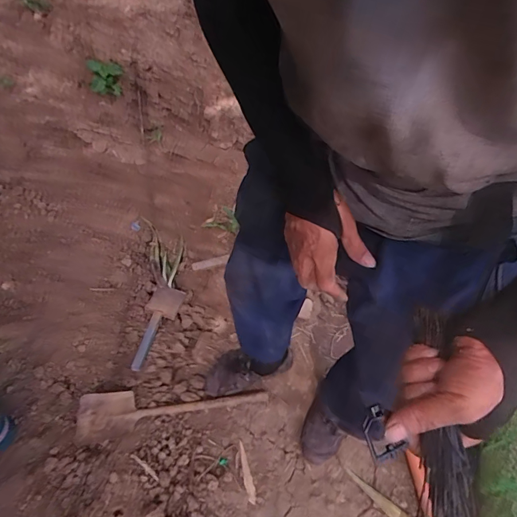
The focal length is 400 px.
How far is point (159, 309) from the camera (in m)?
1.207
